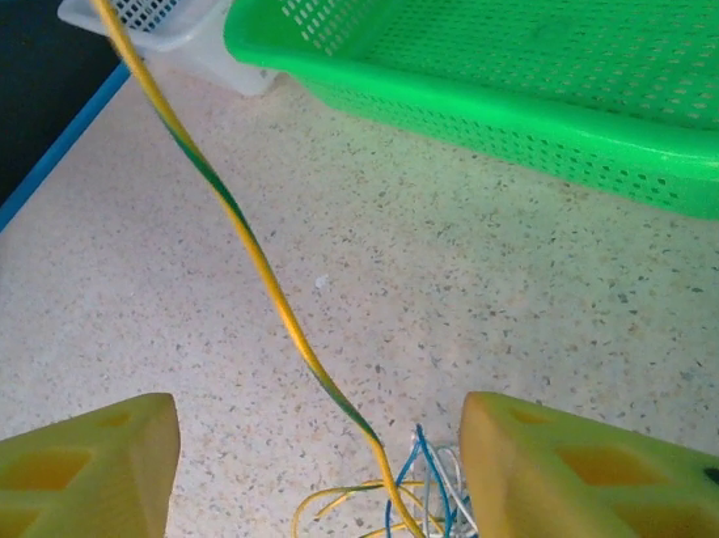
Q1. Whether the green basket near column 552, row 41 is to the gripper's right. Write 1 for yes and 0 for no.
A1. 1

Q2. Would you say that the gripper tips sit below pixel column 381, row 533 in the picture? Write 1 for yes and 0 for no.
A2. 0

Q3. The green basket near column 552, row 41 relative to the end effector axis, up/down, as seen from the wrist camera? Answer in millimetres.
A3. Up by 36 mm

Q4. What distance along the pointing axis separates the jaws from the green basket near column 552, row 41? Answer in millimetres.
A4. 280 mm

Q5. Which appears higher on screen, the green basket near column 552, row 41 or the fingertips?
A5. The green basket near column 552, row 41

